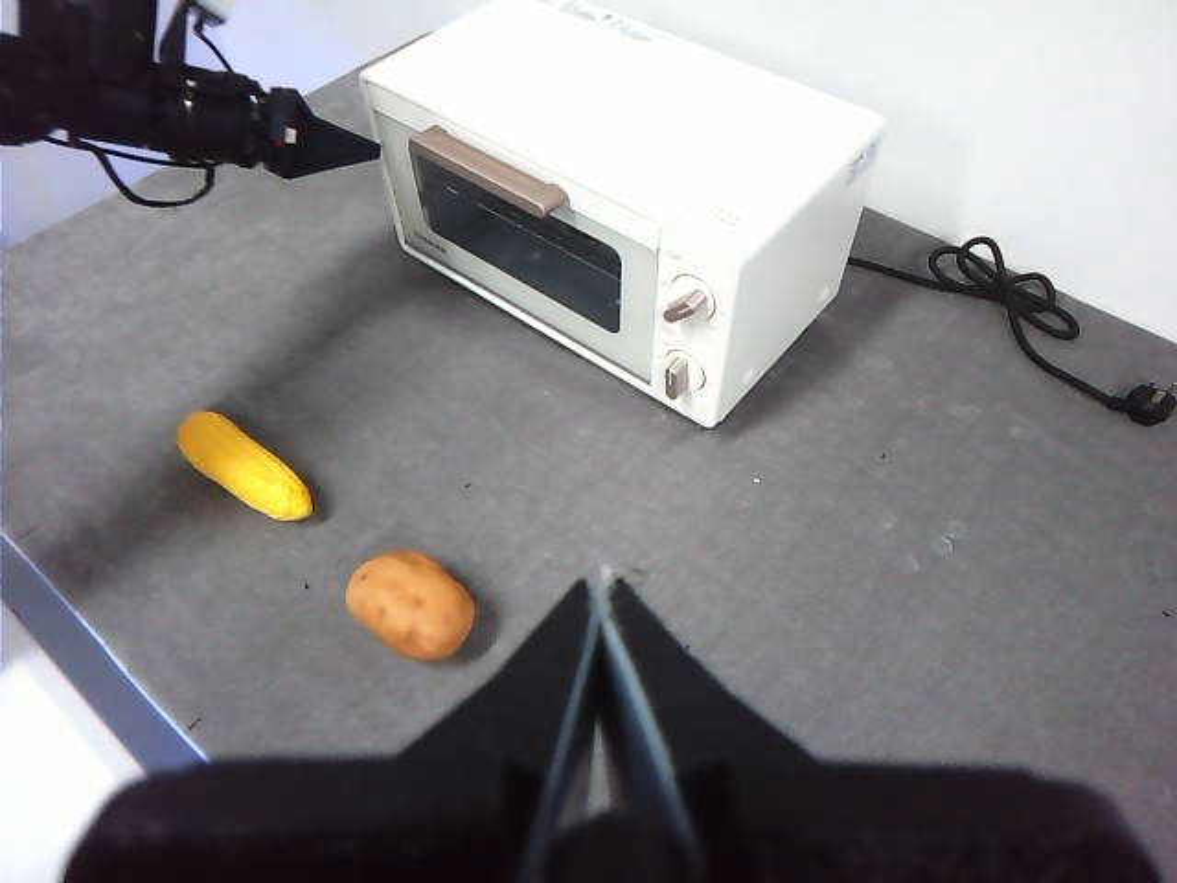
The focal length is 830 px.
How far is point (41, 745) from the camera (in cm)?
53.6
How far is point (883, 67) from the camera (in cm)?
77.7
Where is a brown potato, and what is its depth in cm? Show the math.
Location: (401, 593)
Opposite edges: (365, 562), (461, 646)
Size in pixels = sqrt((461 - 365)^2 + (646 - 562)^2) = 128 px
True size ≈ 8.8 cm
Depth = focal length * true size / size in pixels = 830 * 8.8 / 128 = 57.1 cm
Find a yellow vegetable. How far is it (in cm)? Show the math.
Location: (210, 440)
Opposite edges: (228, 491), (262, 447)
Size in pixels = sqrt((262 - 228)^2 + (491 - 447)^2) = 56 px
True size ≈ 4.1 cm
Depth = focal length * true size / size in pixels = 830 * 4.1 / 56 = 60.8 cm
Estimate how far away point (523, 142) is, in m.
0.598
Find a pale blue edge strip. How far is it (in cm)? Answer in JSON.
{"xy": [157, 744], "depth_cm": 54.1}
